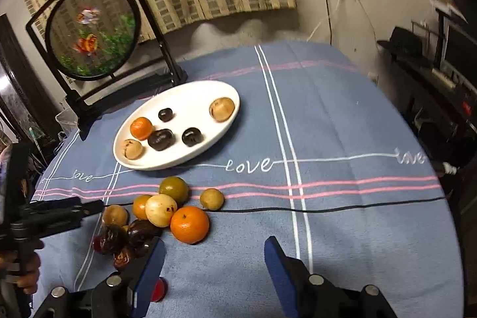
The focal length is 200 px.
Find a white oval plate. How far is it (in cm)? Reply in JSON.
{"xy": [189, 101], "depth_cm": 41.0}
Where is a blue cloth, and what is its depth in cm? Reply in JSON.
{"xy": [312, 125], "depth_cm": 27.2}
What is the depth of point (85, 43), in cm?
34.5
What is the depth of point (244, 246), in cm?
21.3
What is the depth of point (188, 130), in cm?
31.4
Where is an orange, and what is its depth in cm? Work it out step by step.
Location: (189, 223)
Endpoints: (170, 225), (209, 225)
Apparent size = 209 - 170 = 39 px
Physical size ≈ 4.4 cm
Distance = focal length · physical size / apparent size = 200 · 4.4 / 39 = 22.6 cm
